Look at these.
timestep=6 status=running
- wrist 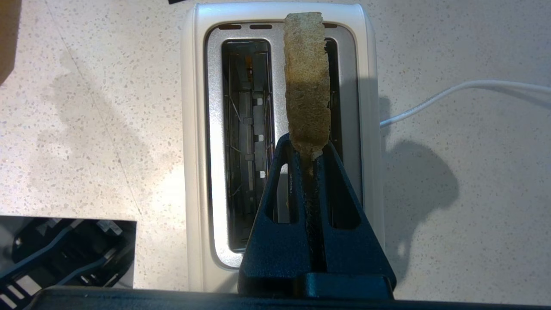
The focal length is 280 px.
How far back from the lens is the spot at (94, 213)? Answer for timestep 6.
32.4 centimetres.

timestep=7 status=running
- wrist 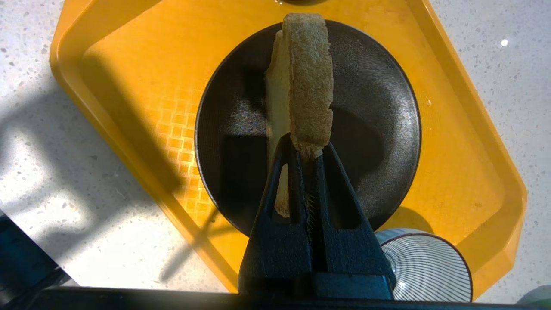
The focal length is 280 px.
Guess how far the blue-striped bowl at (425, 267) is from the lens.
25.7 centimetres.

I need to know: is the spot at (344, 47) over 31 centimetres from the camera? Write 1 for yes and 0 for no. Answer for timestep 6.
0

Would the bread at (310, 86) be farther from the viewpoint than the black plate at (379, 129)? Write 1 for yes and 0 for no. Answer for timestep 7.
0

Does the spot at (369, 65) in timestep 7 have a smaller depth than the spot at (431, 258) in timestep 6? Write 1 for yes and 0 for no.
1

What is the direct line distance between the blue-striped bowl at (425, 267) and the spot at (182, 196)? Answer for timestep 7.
23.0 centimetres.

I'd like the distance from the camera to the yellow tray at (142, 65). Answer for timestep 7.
21.6 centimetres.

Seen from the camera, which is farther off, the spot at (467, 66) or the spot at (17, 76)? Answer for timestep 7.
The spot at (467, 66).

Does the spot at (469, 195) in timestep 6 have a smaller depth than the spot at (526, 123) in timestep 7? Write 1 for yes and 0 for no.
0

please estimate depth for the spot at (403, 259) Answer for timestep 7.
25.7 centimetres.

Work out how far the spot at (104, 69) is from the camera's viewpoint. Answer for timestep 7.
21.3 centimetres.

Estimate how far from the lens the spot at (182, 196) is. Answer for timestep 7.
23.2 centimetres.

